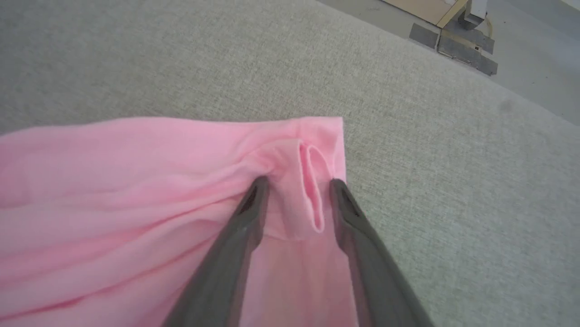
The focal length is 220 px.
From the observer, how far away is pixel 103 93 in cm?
10.9

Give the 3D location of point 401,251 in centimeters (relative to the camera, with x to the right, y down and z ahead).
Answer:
(5.2, 4.1, 10.4)

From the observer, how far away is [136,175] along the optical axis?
0.327 ft

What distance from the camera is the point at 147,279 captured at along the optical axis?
92mm

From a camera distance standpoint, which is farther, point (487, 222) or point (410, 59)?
point (410, 59)

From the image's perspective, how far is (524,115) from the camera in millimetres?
136

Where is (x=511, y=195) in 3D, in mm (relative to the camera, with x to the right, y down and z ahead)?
(120, 18, 117)

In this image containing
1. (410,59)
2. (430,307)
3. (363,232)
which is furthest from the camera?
(410,59)

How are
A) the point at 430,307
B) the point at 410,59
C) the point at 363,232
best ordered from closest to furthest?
the point at 363,232, the point at 430,307, the point at 410,59

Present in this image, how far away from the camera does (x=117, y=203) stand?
95 millimetres

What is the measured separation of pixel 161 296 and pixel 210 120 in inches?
3.14

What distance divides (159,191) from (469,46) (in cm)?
78.3

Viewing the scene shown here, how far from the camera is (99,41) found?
0.382 ft

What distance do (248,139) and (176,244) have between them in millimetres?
57

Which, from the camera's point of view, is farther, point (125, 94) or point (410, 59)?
point (410, 59)

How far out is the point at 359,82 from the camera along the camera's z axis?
0.414 feet

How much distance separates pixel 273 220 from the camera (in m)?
0.103

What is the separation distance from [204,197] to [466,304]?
13.1cm

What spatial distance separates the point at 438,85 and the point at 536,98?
723 mm

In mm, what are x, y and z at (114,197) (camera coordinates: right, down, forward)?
(-76, 15, 95)

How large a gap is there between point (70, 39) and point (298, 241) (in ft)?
0.527

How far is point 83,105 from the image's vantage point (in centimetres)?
10.6
